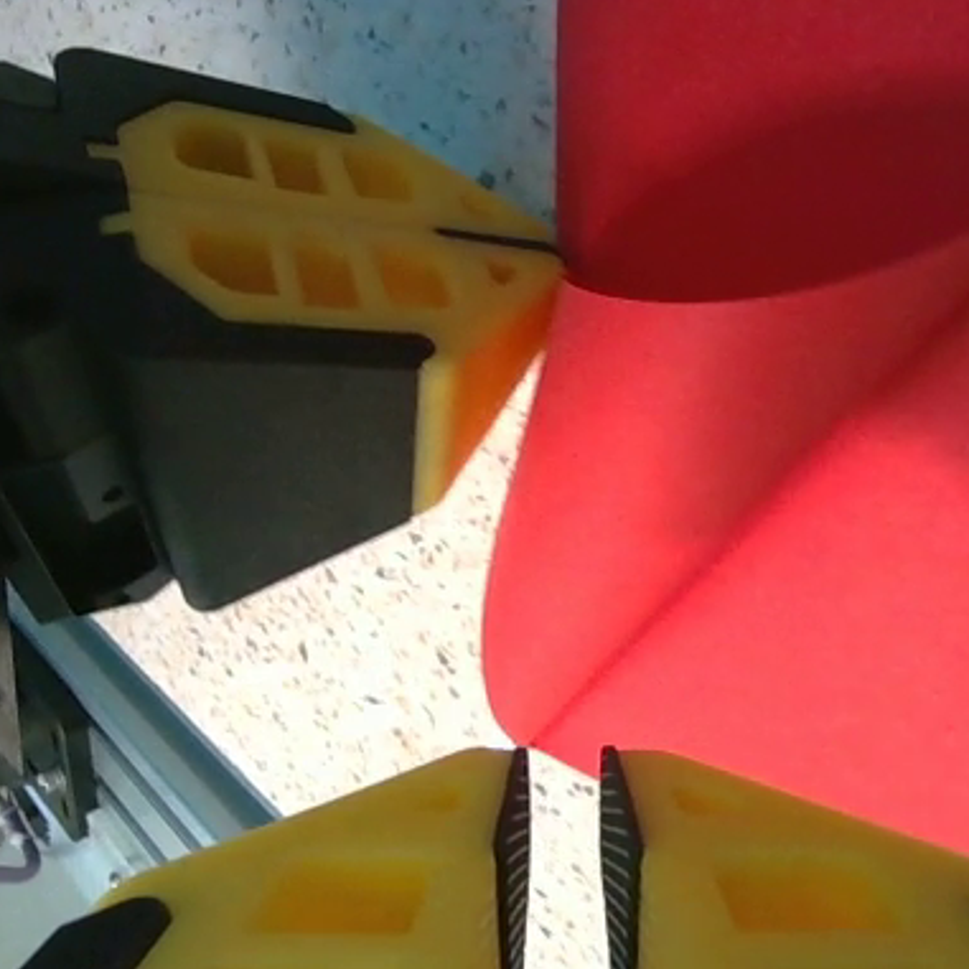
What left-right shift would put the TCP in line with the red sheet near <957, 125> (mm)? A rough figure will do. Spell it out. Forty-three millimetres right.
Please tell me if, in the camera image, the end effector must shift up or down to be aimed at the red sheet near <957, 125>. Up.
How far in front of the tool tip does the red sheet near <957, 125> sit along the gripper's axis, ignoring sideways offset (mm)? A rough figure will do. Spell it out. Forty-four millimetres.
